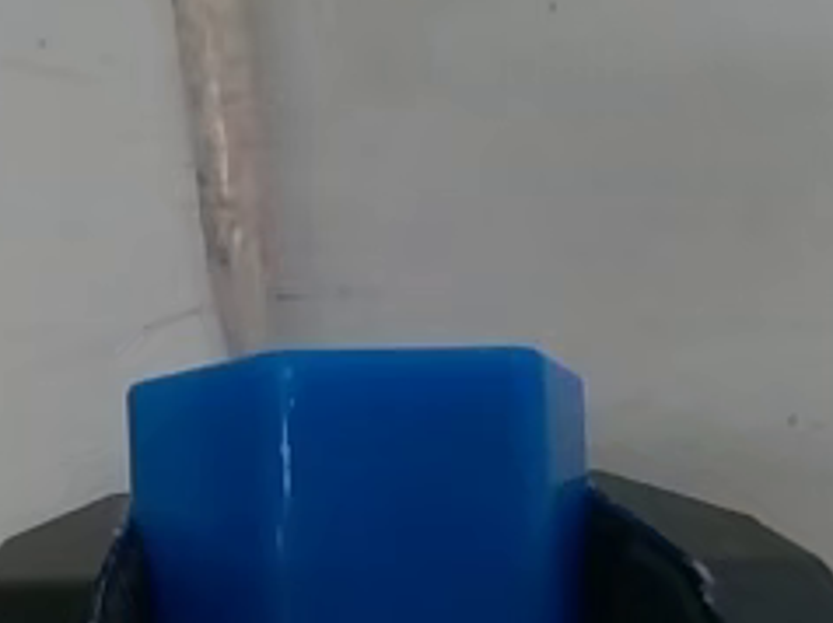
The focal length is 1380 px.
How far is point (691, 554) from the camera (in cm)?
7.7
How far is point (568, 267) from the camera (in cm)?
11.1
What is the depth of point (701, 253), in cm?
11.1
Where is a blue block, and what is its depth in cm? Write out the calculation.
Location: (355, 519)
Opposite edges: (153, 613), (576, 601)
Apparent size = √((576 − 153)² + (613 − 601)²) = 423 px
True size ≈ 2.7 cm
Depth = focal length × true size / apparent size = 1380 × 2.7 / 423 = 8.8 cm
